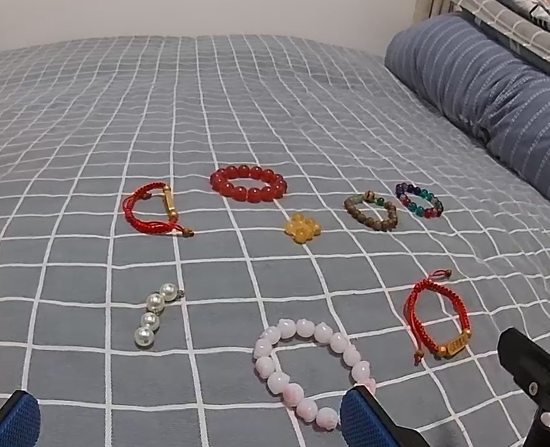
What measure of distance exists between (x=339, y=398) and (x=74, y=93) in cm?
75.3

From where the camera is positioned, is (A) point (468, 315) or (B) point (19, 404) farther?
(A) point (468, 315)

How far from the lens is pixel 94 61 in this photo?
2.732ft

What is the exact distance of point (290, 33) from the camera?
1.141 metres

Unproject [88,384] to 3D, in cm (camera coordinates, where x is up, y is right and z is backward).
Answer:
(-8.5, -9.7, -16.7)

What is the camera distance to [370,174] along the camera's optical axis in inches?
18.15

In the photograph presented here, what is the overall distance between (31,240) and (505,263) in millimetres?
454

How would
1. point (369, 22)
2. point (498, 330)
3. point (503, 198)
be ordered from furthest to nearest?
point (369, 22) > point (503, 198) > point (498, 330)

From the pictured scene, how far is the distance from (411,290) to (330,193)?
15.0 cm

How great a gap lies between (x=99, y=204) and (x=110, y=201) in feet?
0.038

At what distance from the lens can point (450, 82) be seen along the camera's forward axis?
0.820 metres

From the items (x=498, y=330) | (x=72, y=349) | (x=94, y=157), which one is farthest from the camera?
(x=94, y=157)

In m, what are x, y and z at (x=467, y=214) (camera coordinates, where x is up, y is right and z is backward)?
(0.020, 0.234, -0.412)

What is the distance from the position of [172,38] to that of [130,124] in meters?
0.667

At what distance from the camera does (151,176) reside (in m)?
0.369

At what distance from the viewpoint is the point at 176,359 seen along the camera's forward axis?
19.5 cm

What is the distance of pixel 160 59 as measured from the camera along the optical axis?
0.876 m

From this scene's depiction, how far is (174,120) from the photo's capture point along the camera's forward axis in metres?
0.542

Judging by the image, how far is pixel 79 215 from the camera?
0.289 meters

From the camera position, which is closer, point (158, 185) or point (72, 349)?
point (72, 349)

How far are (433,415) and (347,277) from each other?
118mm

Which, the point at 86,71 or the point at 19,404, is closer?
the point at 19,404

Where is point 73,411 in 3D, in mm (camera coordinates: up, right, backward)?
(-94, -99, -151)
